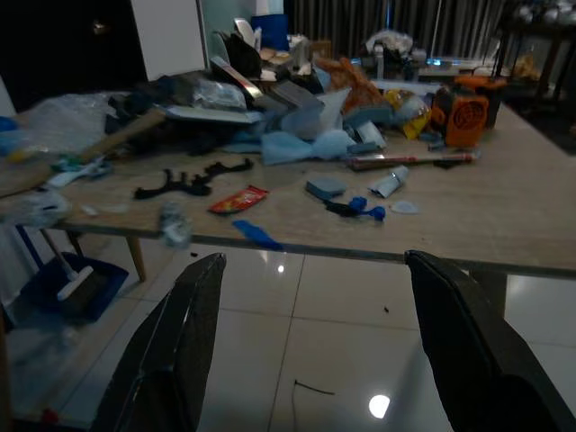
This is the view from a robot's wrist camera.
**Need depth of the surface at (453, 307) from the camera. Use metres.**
0.081

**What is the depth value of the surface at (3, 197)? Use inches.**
17.1

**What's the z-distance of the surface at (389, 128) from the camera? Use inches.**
22.8

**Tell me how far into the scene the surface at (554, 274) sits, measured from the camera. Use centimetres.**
27.0

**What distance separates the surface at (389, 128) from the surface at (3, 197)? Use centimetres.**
53.7

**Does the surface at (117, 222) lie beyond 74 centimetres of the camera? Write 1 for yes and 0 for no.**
0

